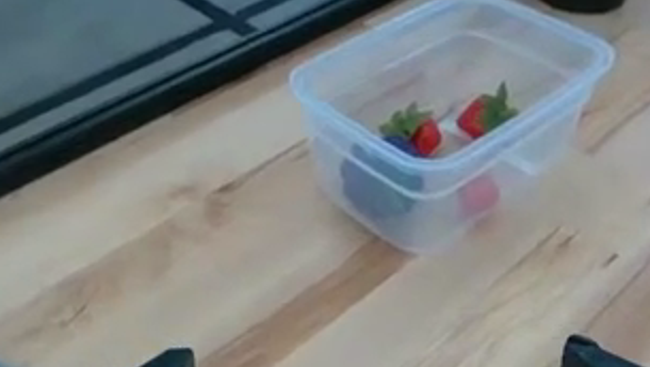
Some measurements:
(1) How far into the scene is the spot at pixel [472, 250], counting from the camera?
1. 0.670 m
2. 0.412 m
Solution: 2
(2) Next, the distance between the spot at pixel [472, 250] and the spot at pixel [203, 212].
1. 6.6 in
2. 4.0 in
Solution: 1
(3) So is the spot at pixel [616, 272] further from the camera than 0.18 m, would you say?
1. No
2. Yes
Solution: 2
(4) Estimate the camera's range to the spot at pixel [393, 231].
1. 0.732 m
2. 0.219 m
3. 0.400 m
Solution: 3
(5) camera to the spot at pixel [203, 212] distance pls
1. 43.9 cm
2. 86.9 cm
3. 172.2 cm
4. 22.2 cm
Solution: 1
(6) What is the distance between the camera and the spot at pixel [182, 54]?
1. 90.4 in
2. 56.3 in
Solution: 1
